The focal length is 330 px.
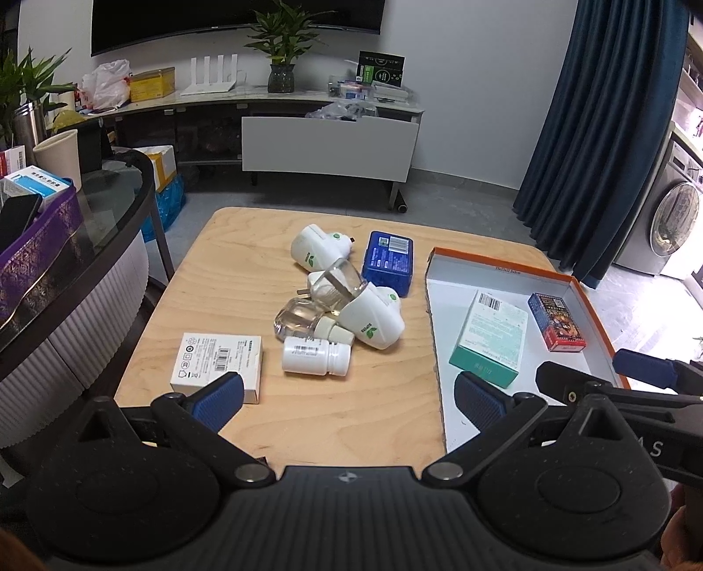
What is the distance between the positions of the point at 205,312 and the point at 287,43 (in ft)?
3.674

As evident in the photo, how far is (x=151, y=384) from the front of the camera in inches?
10.15

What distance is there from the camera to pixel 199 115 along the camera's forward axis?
40.25 inches

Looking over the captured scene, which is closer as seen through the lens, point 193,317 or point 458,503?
point 458,503

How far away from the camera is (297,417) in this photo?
0.262 metres

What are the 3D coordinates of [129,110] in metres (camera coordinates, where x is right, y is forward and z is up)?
(-0.859, 0.904, 0.740)

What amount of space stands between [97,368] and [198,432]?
46.8 centimetres

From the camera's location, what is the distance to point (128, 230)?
13.58 inches

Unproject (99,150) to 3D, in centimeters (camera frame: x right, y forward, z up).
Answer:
(-47.7, 43.8, 28.5)

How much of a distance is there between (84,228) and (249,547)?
45.9 centimetres

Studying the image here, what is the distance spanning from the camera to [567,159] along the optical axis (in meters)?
1.091

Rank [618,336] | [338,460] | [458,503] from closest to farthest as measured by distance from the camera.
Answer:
[458,503] < [338,460] < [618,336]

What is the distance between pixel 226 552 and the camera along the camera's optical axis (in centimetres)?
3.7

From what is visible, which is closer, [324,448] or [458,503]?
[458,503]

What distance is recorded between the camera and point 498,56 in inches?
42.68

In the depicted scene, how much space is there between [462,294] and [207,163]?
3.766 ft

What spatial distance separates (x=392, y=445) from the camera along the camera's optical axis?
0.254 meters

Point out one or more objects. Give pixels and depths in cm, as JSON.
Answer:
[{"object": "white pill bottle", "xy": [317, 357], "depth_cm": 27.6}, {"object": "white box", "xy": [216, 366], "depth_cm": 25.8}, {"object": "teal box", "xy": [490, 341], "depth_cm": 30.6}, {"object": "wooden table", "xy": [211, 281], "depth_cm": 36.6}, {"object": "tray", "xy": [585, 305], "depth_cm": 36.0}, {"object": "blue box", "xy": [388, 262], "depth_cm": 38.0}]
